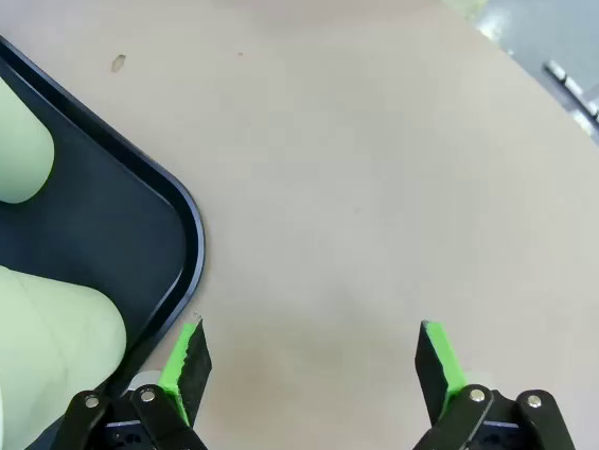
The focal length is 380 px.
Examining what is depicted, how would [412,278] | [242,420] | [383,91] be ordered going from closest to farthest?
[242,420], [412,278], [383,91]

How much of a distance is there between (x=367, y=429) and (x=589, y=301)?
23.4 cm

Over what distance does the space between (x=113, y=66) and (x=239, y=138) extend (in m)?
0.121

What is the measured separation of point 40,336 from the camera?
0.117 meters

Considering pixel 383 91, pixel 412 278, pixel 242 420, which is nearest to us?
pixel 242 420

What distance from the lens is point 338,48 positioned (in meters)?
0.283

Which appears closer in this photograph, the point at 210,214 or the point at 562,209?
the point at 210,214

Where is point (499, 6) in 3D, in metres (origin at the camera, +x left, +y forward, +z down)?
(-0.910, 1.392, -0.998)

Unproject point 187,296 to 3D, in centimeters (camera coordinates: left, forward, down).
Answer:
(7.0, 23.1, 4.5)

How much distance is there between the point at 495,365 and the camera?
0.844 feet

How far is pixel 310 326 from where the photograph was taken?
247 mm

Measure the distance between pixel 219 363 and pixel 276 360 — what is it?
0.037m

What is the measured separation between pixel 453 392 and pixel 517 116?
0.285 meters

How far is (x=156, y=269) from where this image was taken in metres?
0.239

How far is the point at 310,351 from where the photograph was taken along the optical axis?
244mm

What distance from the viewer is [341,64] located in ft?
0.920

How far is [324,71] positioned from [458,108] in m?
0.113

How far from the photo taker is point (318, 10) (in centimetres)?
28.7

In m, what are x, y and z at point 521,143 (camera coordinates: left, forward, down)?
(-0.192, 0.291, -0.071)

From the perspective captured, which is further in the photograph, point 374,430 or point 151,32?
point 151,32

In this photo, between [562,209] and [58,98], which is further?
[562,209]

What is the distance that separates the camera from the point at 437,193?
0.273 meters

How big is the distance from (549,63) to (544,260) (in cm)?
163.2
